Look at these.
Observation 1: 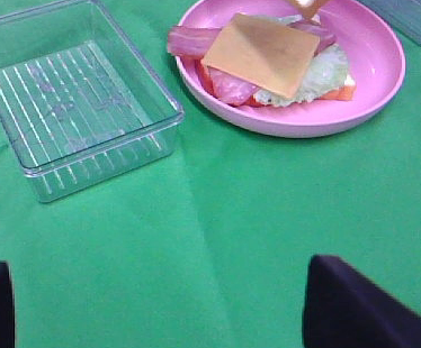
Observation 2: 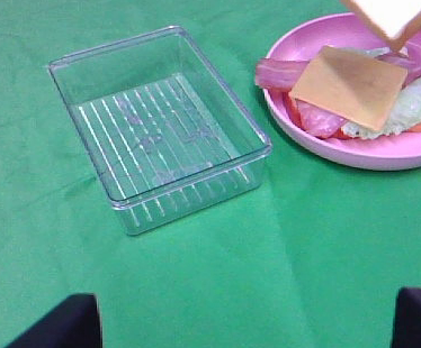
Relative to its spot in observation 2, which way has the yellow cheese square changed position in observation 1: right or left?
Left.
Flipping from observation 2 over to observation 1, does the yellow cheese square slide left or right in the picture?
Left.
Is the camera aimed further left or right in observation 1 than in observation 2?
Right.
